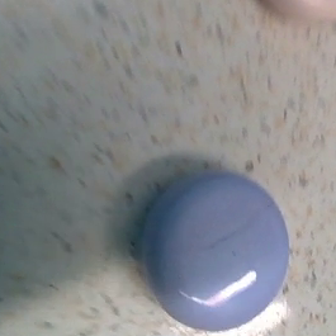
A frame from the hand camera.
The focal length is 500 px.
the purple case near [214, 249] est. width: 4.8 centimetres
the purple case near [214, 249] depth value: 14.6 centimetres
